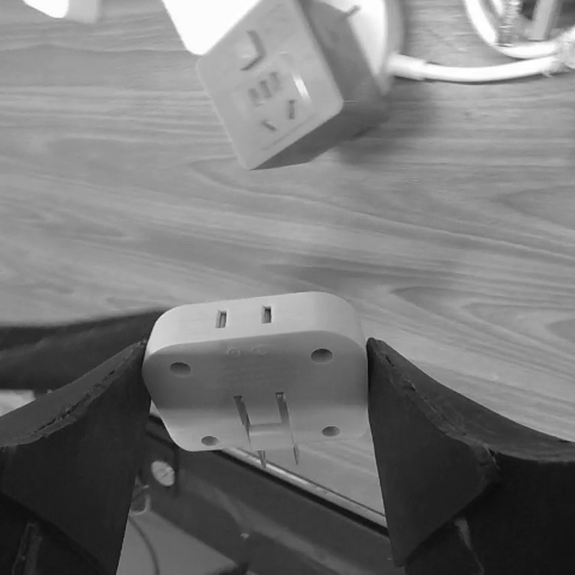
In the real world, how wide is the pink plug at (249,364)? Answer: roughly 63 mm
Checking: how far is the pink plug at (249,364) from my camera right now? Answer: Its depth is about 130 mm.
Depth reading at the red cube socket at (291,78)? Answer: Roughly 205 mm.
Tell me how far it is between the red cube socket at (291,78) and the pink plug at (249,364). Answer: The distance is about 136 mm.
